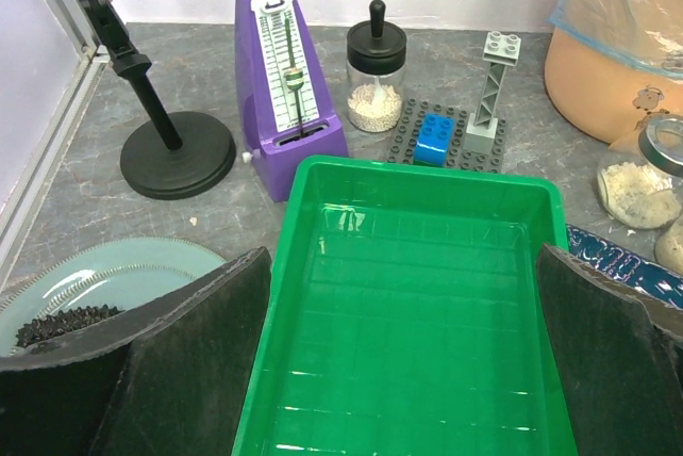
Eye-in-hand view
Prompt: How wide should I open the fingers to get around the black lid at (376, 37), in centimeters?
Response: About 6.4 centimeters across.

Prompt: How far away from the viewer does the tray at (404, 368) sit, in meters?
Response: Its depth is about 0.384 meters.

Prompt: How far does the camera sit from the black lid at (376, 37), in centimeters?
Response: Roughly 46.5 centimeters from the viewpoint.

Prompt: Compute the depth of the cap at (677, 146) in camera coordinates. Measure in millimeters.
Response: 421 millimeters from the camera.

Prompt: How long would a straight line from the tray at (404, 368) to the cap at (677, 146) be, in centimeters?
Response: 31.7 centimeters or so.

